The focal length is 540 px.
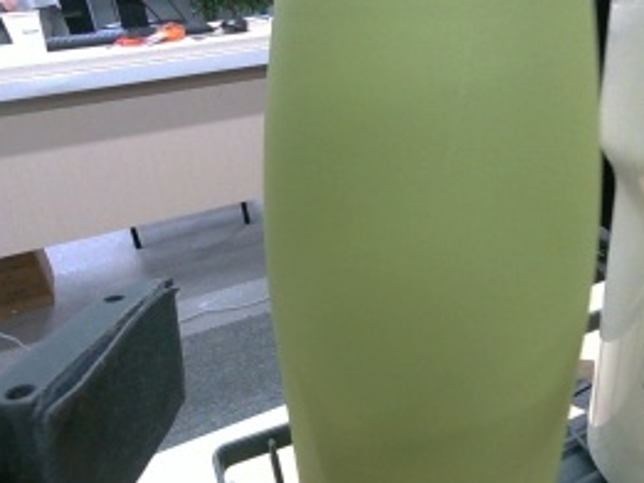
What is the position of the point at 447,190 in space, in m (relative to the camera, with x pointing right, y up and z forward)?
(0.019, 0.007, 0.078)

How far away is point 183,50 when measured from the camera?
4.301 feet

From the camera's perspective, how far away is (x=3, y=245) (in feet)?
4.495

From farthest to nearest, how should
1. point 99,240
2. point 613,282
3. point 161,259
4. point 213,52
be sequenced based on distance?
point 99,240 → point 161,259 → point 213,52 → point 613,282

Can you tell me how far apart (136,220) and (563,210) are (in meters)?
1.459

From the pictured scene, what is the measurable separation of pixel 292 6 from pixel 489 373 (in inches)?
2.64

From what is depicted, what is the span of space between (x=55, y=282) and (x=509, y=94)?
2.066 metres

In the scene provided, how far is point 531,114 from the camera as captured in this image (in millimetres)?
77

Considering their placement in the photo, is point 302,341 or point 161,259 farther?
point 161,259

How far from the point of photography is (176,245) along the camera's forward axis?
207.5 cm

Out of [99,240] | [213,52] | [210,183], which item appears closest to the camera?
[213,52]

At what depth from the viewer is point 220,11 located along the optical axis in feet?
10.603

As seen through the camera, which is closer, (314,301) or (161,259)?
(314,301)

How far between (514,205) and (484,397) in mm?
35

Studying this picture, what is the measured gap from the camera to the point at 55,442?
0.064 m

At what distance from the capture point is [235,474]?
0.993ft

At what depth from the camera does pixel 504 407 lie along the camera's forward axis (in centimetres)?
9.3

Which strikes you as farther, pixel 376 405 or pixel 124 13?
pixel 124 13

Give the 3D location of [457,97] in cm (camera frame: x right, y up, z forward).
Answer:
(1.9, 2.0, 7.5)

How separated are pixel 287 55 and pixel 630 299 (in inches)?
5.87

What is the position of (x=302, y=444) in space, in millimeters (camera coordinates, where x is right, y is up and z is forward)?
(-4, -44, 114)

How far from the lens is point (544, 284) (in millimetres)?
86

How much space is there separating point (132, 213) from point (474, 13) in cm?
145.5
